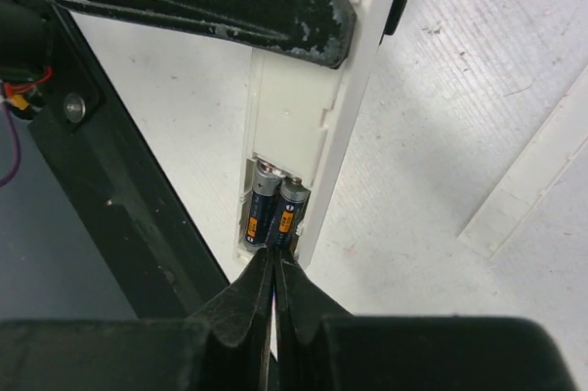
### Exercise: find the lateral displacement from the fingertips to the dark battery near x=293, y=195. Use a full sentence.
In the left-right direction, the dark battery near x=293, y=195 is displaced from the claw by 0.3 in to the right.

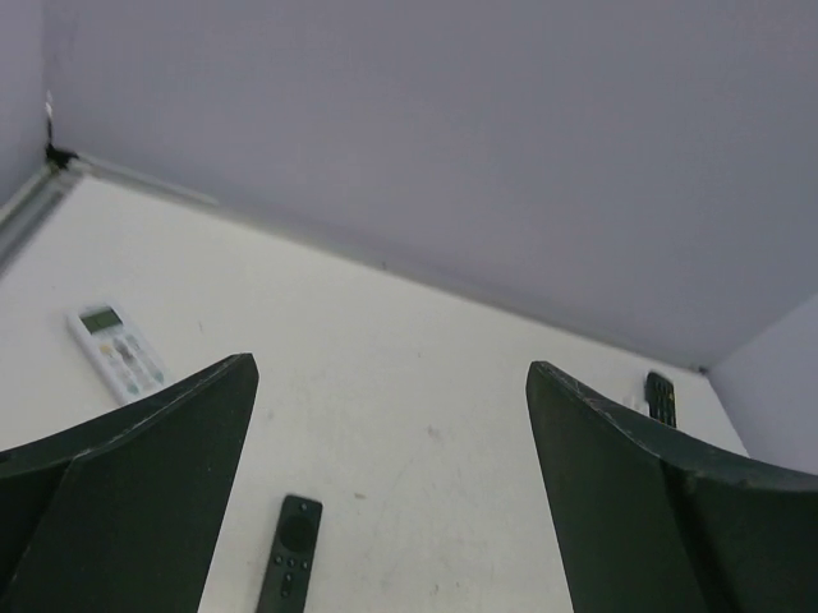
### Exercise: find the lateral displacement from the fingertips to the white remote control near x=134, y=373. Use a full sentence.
In the left-right direction, the white remote control near x=134, y=373 is displaced from the claw by 10.0 in to the left.

